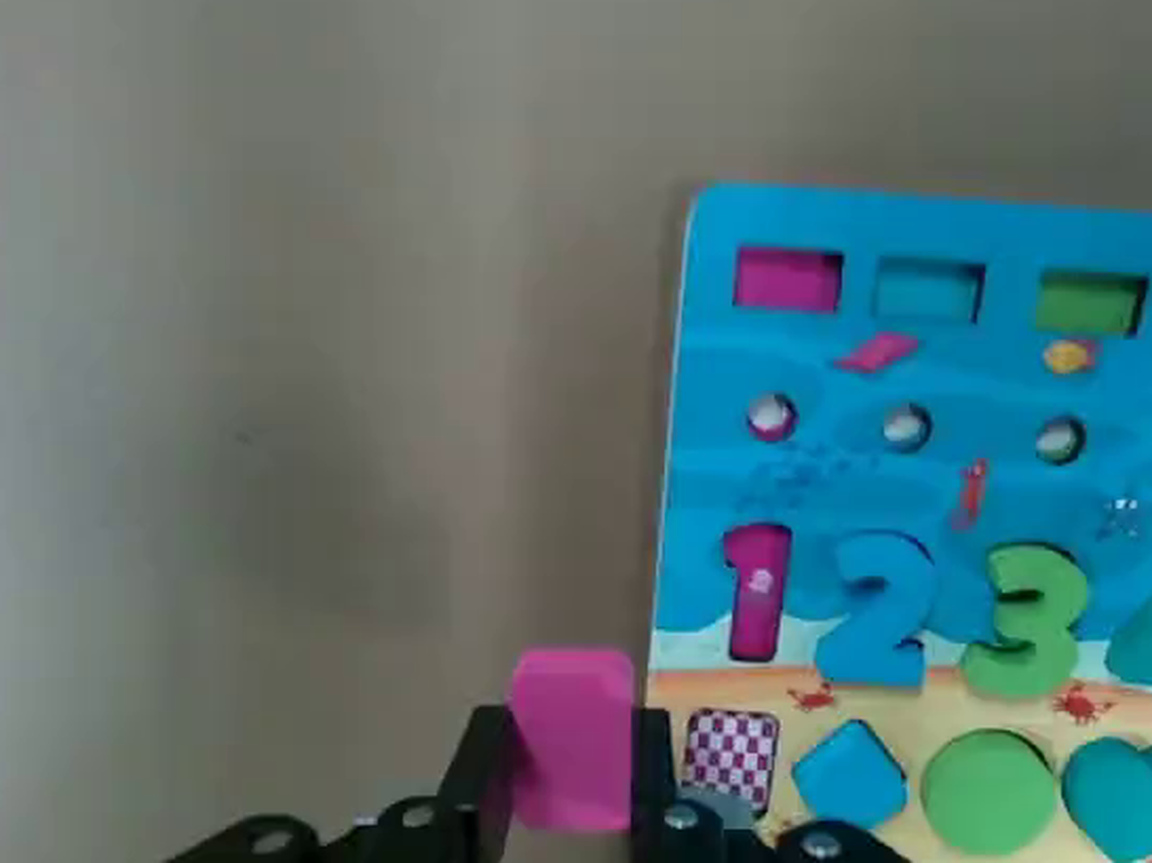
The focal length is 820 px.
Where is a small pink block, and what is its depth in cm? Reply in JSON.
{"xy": [568, 737], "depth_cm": 15.1}
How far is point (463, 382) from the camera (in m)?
0.204
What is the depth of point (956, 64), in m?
0.182
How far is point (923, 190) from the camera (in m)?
0.189
